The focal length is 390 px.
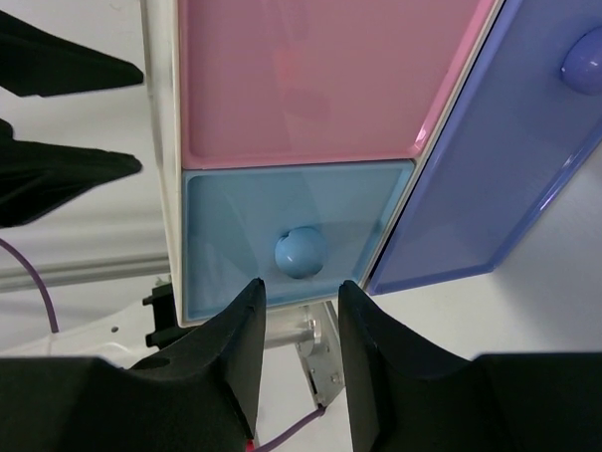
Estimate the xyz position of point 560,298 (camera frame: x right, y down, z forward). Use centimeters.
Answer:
(11.8, 3.3, 17.3)

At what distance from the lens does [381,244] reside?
14.7 centimetres

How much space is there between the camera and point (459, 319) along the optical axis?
235 millimetres

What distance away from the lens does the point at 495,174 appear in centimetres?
14.0

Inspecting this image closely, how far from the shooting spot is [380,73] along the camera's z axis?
10.0 centimetres

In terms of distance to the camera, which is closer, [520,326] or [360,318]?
[360,318]

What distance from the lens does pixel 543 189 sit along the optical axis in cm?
16.2

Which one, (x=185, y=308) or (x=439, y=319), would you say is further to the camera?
(x=439, y=319)

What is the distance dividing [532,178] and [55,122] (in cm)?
63.3

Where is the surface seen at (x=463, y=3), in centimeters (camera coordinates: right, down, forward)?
(3.9, -5.4, 9.4)

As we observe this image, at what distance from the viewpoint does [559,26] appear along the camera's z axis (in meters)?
0.11

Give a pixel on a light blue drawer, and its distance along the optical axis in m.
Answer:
(233, 235), 0.126 m

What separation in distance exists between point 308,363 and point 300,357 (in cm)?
3.8

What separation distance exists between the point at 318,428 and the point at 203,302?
1.298 feet

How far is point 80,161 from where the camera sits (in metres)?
0.18

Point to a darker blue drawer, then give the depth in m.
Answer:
(501, 175), 0.142 m

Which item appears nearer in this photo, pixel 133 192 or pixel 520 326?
pixel 520 326

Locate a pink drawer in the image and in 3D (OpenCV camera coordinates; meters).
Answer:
[312,76], at (0.003, -0.036, 0.095)

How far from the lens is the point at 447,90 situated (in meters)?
0.11
